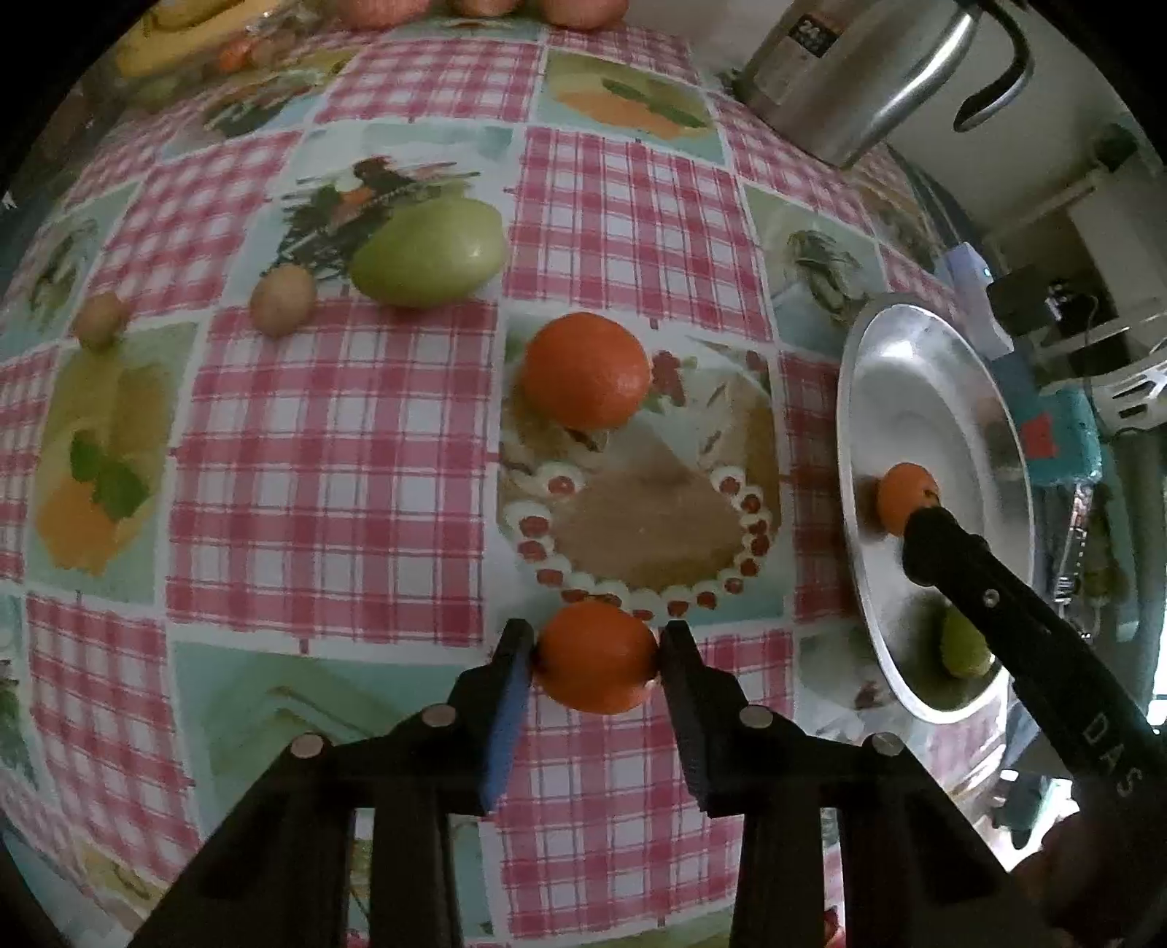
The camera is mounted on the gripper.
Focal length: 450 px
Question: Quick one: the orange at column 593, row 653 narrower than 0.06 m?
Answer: Yes

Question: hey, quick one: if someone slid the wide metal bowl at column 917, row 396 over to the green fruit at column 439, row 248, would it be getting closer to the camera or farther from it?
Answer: closer

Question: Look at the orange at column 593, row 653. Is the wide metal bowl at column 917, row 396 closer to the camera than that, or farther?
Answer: farther

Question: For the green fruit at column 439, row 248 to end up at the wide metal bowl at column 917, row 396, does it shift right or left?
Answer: right

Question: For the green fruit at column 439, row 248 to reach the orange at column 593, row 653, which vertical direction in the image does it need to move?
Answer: down

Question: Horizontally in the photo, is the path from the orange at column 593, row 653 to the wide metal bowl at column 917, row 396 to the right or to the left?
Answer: right

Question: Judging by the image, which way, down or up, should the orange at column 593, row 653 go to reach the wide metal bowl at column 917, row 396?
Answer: up

